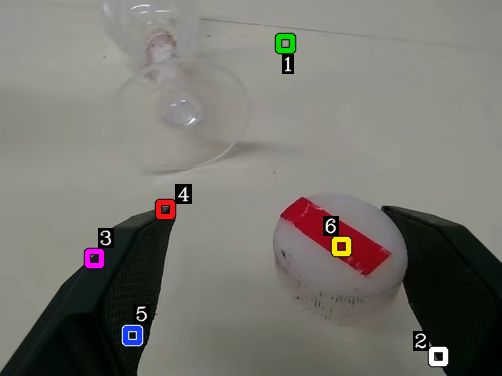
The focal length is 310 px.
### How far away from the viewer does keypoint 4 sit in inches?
Around 3.7 inches

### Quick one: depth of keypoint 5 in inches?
Around 2.6 inches

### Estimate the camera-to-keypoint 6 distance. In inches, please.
Around 3.0 inches

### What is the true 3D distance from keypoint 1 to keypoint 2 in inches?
Around 9.6 inches

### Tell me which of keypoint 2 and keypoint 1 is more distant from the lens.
Keypoint 1

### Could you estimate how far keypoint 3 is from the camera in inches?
Around 2.6 inches

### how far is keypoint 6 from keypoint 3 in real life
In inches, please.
Around 2.3 inches

